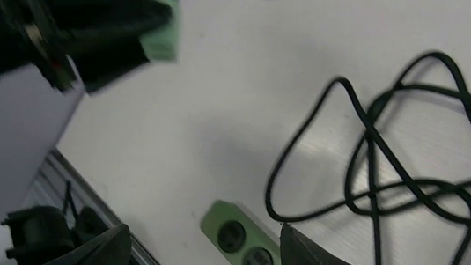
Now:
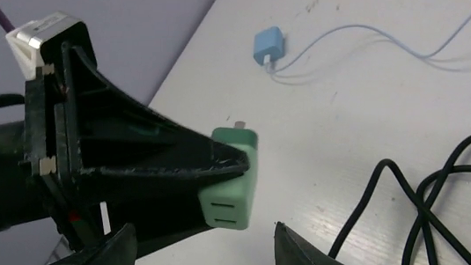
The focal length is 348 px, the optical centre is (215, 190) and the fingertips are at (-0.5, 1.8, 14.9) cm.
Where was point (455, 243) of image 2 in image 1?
[392, 159]
